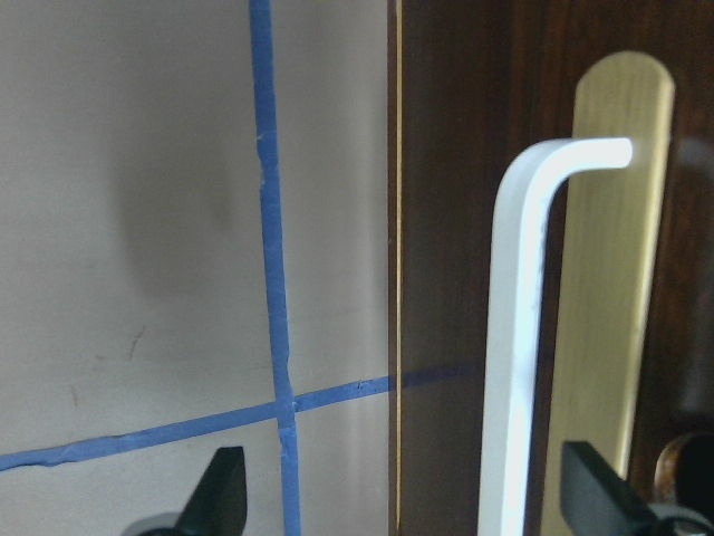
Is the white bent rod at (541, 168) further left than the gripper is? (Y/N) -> N
